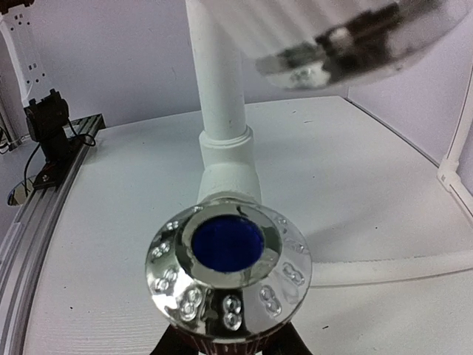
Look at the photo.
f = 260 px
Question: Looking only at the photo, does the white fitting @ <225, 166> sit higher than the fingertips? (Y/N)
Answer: Y

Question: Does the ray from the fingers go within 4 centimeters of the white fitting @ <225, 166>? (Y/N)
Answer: Y

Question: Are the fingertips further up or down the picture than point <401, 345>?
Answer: up

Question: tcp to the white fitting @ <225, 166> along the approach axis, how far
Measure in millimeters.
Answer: about 76 millimeters

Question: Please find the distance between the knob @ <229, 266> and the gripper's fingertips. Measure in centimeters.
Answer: about 4.4 centimeters

